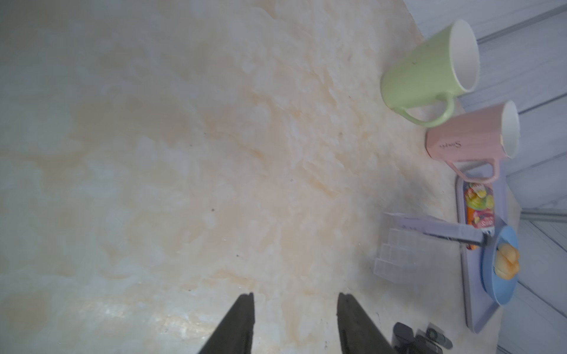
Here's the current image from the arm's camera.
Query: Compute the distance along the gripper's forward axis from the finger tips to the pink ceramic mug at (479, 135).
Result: 0.244 metres
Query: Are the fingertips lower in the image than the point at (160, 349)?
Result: No
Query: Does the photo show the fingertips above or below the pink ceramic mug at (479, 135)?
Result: Below
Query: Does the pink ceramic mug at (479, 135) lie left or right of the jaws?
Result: Right
